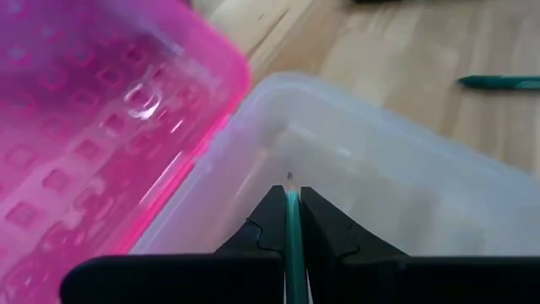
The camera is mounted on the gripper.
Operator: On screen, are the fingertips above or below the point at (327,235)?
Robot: Above
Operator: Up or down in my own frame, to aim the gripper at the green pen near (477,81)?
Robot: up
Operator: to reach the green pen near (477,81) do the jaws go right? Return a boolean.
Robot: True
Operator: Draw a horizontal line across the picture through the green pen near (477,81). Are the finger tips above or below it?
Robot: Below
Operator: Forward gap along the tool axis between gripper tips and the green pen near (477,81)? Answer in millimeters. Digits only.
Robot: 86
